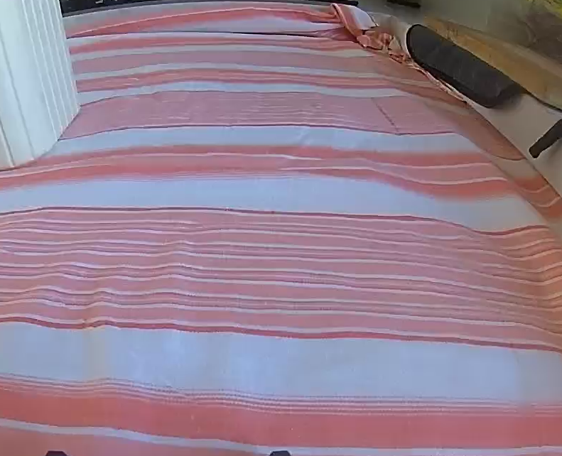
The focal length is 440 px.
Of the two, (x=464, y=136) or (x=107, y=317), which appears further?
(x=464, y=136)

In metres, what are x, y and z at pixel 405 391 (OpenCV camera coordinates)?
(0.046, 0.054, 0.143)

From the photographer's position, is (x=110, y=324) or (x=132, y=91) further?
(x=132, y=91)

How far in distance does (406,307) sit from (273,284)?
5.7cm

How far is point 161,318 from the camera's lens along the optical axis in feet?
0.521

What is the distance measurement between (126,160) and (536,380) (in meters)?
0.253

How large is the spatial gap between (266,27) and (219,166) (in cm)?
44.3

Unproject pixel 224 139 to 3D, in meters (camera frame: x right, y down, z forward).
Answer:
(-0.035, -0.060, 0.292)

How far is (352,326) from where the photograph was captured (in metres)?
0.165

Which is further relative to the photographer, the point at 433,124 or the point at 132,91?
the point at 132,91

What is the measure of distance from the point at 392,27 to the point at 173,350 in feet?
2.076

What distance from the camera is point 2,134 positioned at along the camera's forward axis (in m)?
0.248

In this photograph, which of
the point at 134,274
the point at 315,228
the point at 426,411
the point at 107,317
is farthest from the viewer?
the point at 315,228

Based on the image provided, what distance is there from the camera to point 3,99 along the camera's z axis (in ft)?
0.777

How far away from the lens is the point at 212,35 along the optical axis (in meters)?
0.599

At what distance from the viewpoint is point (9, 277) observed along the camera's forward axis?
0.174 metres

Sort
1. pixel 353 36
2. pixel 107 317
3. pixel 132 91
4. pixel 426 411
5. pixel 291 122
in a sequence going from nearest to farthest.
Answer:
1. pixel 426 411
2. pixel 107 317
3. pixel 291 122
4. pixel 132 91
5. pixel 353 36

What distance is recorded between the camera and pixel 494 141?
1.134ft

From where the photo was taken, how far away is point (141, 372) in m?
0.138

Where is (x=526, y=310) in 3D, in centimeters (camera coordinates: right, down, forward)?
(12.0, 2.9, 18.4)

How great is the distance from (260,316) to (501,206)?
0.577 feet

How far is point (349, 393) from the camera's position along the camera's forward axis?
0.140 metres
